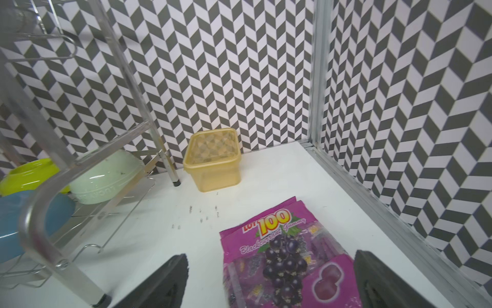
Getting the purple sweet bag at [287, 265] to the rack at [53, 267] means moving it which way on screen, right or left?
Left.
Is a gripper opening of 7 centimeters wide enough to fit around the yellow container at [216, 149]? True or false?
False.
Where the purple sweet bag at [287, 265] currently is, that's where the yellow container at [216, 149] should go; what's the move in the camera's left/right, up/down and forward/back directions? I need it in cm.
Right 14.4 centimeters, down 13.7 centimeters, back 28.3 centimeters.
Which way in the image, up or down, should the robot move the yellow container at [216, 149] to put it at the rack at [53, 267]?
Down.
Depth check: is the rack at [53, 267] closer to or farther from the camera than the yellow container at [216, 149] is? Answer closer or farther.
Closer.
